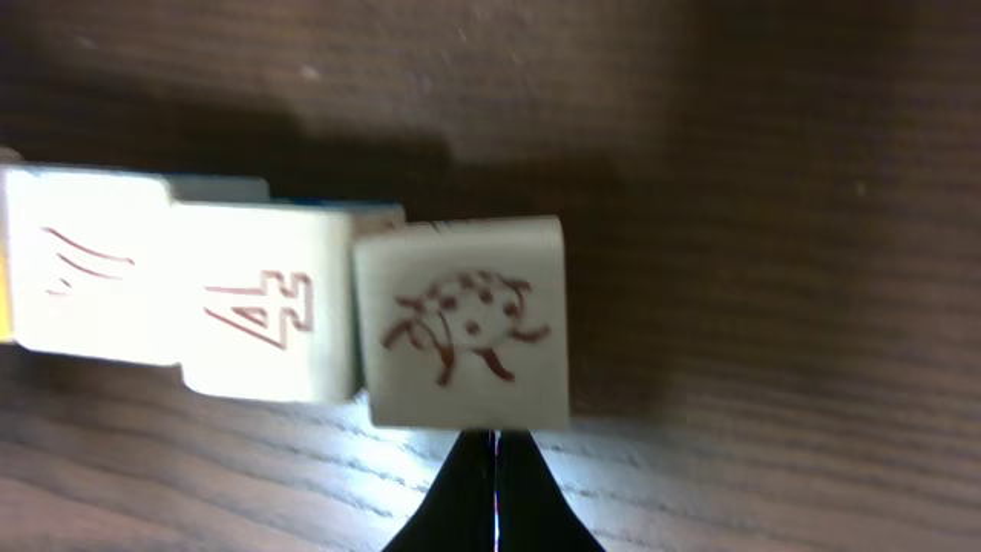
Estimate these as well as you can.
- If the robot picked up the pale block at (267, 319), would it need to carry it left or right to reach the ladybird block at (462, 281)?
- right
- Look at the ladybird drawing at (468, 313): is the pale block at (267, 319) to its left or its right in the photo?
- left
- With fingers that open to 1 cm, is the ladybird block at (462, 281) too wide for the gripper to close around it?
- yes
